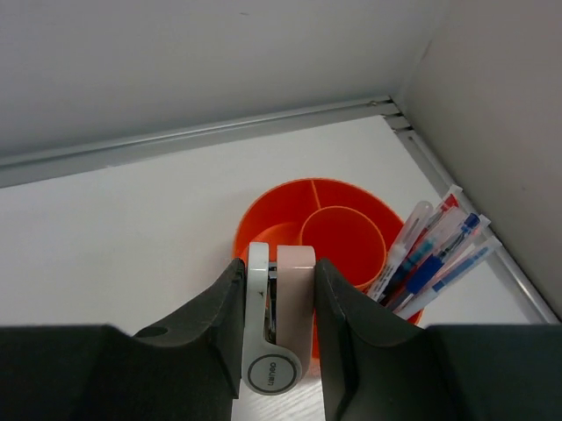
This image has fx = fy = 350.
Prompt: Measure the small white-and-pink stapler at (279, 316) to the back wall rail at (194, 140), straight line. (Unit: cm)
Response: 33.7 centimeters

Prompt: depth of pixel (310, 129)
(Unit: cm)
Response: 45.7 centimeters

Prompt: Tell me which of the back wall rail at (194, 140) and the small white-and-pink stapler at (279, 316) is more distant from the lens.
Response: the back wall rail

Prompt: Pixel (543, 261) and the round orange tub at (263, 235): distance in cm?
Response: 37.4 centimeters

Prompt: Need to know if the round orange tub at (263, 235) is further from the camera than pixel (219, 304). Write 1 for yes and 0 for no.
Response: 1

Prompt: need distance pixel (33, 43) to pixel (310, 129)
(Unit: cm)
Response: 30.2 centimeters

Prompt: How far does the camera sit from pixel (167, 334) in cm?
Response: 7.0 centimeters

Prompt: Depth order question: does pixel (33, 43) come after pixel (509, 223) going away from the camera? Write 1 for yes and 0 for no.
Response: 0

